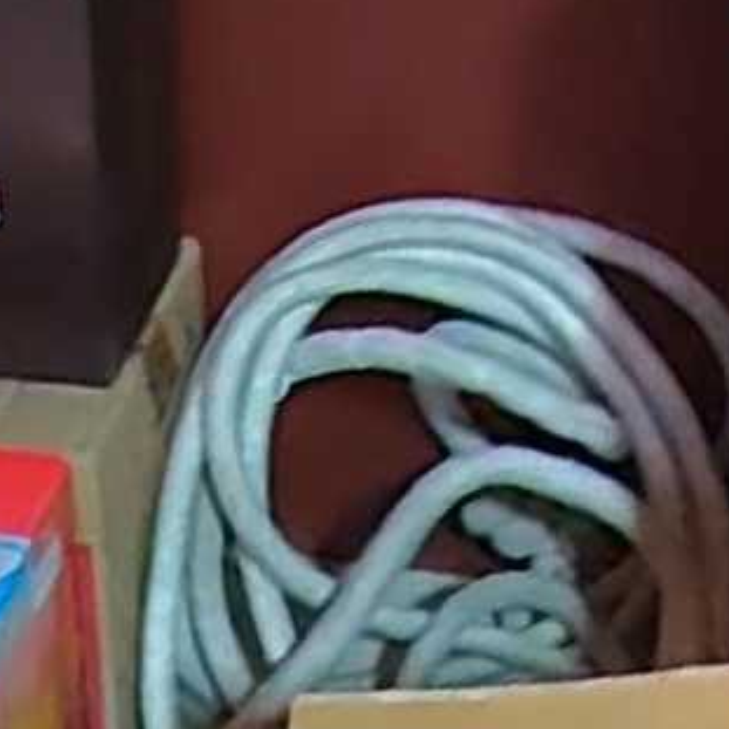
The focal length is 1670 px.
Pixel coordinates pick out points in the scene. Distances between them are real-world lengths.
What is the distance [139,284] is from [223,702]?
29.1 cm

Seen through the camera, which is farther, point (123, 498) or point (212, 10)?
point (212, 10)

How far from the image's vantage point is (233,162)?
4.375 ft

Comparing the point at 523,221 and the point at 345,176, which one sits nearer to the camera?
the point at 523,221

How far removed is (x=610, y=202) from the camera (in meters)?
1.279

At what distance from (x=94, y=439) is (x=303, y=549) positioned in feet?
0.670

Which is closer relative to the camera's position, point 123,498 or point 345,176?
point 123,498

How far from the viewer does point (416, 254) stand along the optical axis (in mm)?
1121

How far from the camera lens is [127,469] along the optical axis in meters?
1.087

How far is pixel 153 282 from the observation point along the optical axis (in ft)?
3.692

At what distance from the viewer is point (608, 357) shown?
3.696ft

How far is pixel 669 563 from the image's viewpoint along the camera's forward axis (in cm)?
111.2

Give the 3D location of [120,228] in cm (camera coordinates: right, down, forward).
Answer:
(-15.5, -8.7, 107.1)

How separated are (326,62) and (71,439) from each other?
1.315ft

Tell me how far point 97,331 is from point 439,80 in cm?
35.2

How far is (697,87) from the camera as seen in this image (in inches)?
46.18

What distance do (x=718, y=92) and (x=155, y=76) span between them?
39.9 cm

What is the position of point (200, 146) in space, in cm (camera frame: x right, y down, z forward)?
(-13.2, -17.5, 133.7)

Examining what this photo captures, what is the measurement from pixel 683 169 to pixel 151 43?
1.363ft

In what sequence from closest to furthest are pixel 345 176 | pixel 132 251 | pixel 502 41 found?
1. pixel 132 251
2. pixel 502 41
3. pixel 345 176

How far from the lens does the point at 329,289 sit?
112.0 centimetres

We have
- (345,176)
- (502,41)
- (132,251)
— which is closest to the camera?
(132,251)

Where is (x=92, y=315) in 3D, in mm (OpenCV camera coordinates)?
(-170, -31, 1059)
